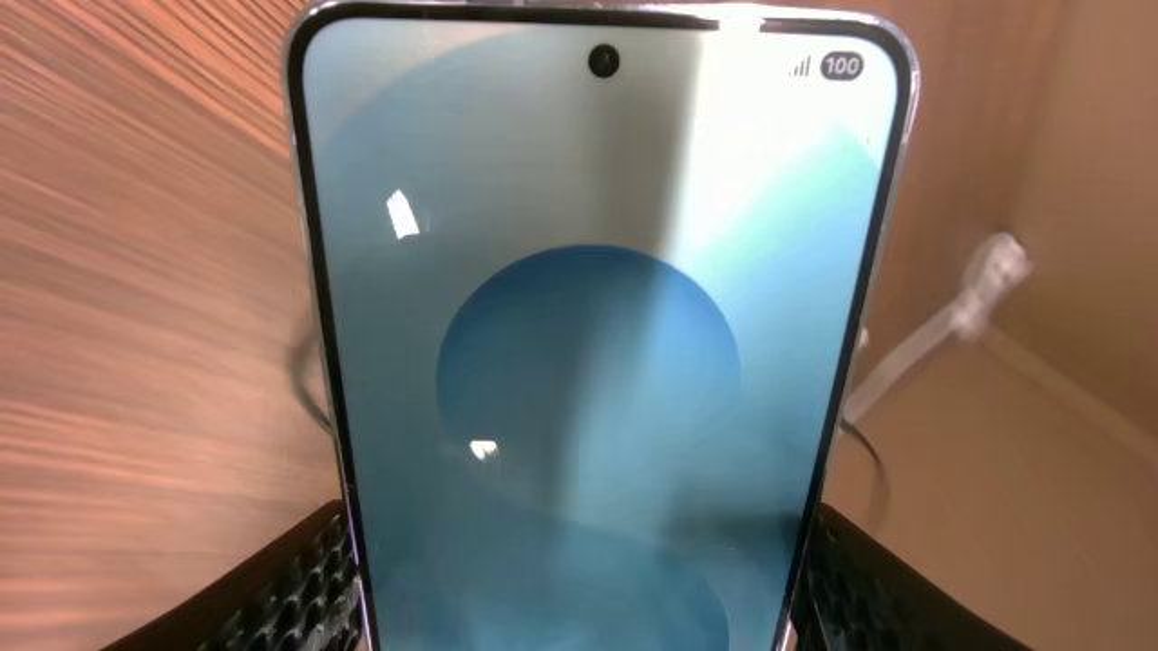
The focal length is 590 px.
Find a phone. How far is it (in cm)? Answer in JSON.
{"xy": [597, 174], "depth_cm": 6.8}
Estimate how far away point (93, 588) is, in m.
0.27
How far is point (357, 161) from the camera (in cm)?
6.8
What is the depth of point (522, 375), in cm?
7.7
